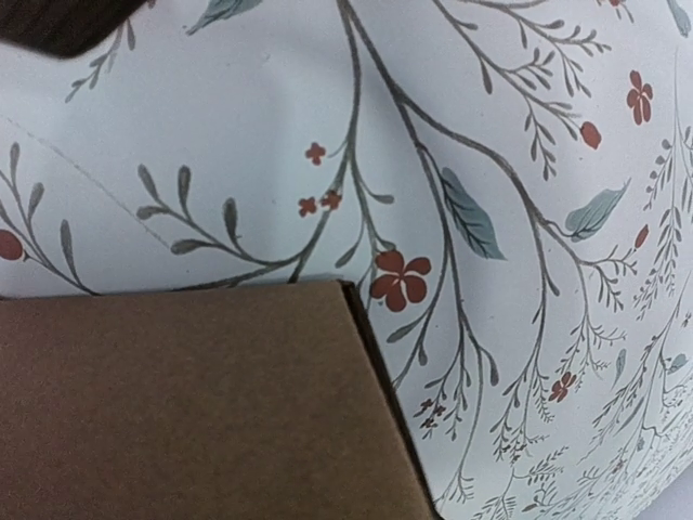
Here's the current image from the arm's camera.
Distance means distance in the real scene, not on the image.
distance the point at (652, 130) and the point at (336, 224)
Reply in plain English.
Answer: Roughly 10.9 centimeters in a straight line.
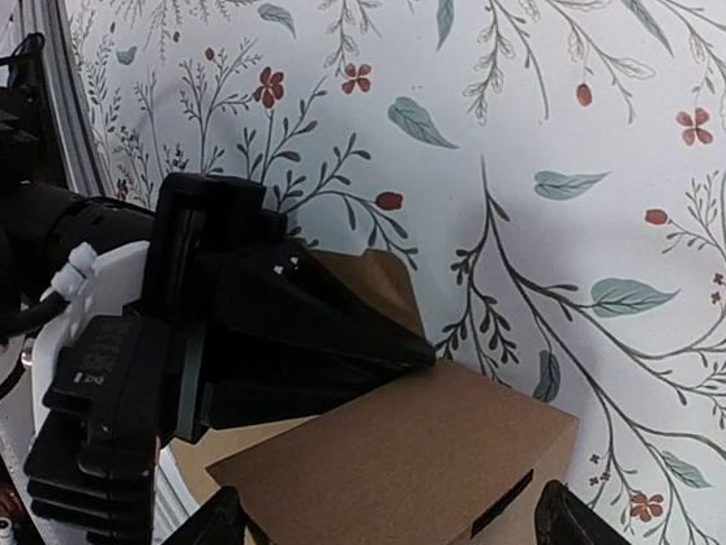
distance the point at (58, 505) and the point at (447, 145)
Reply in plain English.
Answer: Roughly 16.1 centimeters in a straight line.
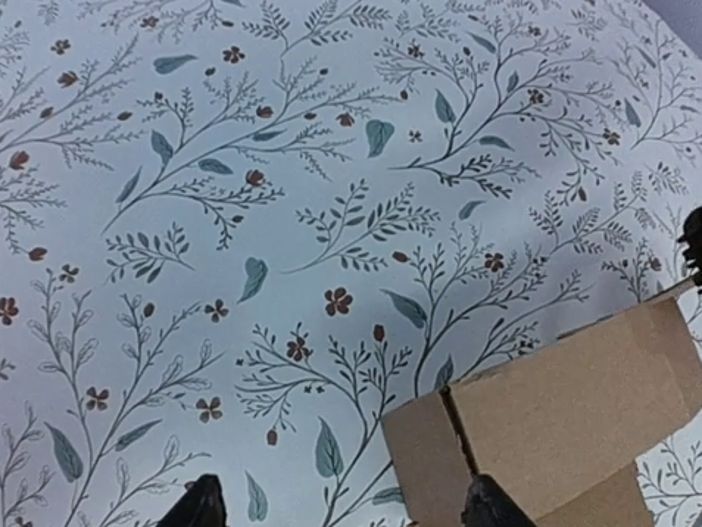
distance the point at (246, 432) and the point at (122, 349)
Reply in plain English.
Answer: Roughly 8.1 centimeters in a straight line.
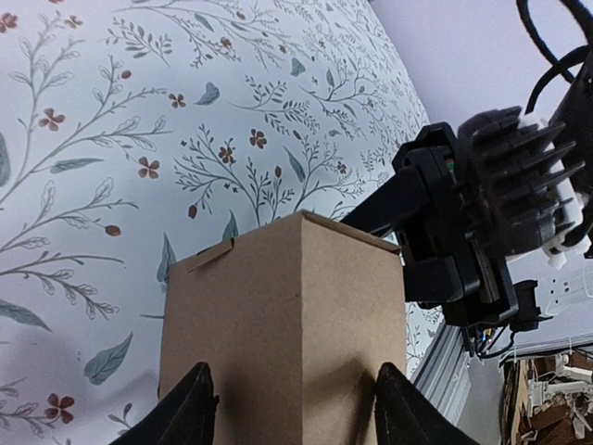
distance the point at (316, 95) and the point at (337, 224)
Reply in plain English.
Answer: Roughly 24.5 centimeters in a straight line.
